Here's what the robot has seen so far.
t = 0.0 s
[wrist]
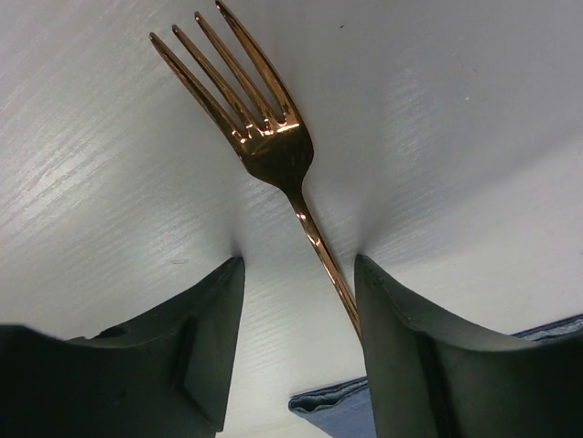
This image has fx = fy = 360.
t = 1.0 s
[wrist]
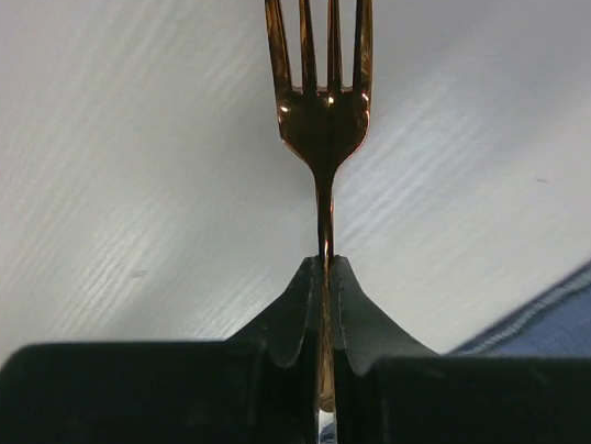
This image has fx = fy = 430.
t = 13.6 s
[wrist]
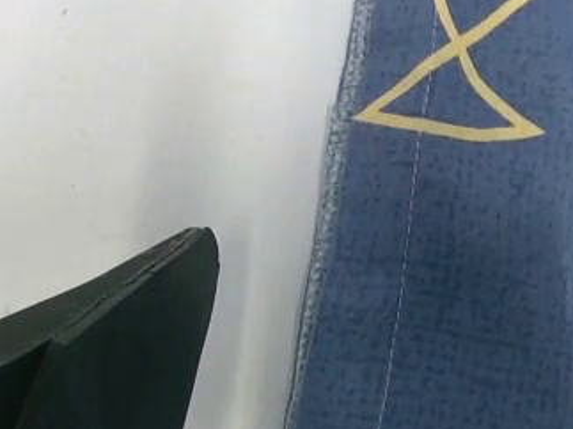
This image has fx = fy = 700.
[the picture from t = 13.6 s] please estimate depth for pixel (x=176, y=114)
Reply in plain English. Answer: Estimated at 0.199 meters.
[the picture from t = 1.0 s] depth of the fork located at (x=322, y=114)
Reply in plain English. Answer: Estimated at 0.125 meters.
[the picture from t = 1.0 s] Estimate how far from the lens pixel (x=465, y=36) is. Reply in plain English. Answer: Close to 0.124 meters.
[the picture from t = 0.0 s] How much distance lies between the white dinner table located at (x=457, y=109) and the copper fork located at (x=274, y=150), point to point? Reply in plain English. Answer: Estimated: 0.055 meters.
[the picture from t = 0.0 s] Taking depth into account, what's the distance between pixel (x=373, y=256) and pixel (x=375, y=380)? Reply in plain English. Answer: My estimate is 0.053 meters.
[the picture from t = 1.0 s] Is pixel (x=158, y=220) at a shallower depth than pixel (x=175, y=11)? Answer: no
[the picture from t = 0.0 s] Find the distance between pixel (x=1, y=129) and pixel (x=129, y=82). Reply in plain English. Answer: My estimate is 0.045 meters.
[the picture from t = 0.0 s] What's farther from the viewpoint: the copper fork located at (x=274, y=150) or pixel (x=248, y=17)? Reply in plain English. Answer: the copper fork located at (x=274, y=150)
